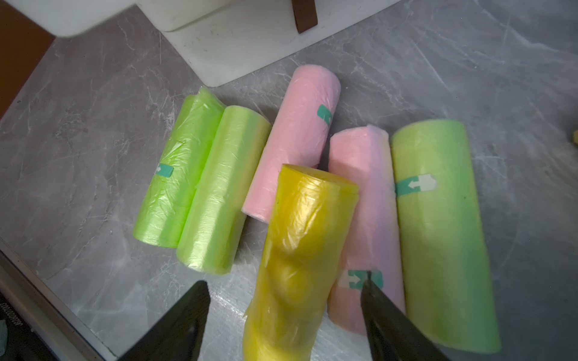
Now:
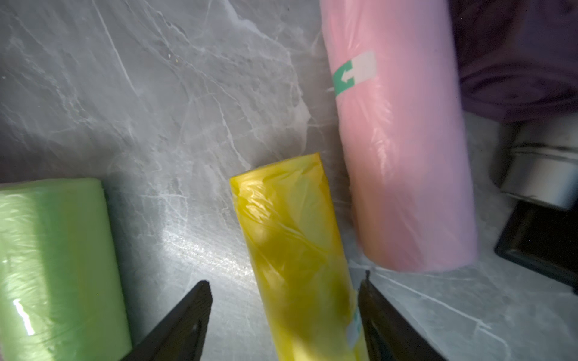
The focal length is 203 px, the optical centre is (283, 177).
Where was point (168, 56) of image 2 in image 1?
[474, 67]
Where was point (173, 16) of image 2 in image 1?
[476, 46]
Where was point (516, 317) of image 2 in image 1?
out of view
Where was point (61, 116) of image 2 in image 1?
[388, 107]
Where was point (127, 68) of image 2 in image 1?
[442, 76]
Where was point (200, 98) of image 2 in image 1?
[506, 90]
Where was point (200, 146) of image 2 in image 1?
[511, 120]
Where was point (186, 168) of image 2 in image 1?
[499, 136]
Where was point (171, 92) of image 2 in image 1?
[479, 87]
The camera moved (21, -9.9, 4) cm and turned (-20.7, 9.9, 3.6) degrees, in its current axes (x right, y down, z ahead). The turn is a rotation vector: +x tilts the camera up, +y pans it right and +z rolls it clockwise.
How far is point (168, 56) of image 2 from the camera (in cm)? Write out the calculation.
In image 1: (474, 67)
Lens distortion: small, but non-square pixels can throw off triangulation
Estimated depth ≈ 12.6 cm
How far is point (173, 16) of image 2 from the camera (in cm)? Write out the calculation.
In image 1: (476, 46)
Lens distortion: small, but non-square pixels can throw off triangulation
Estimated depth ≈ 12.4 cm
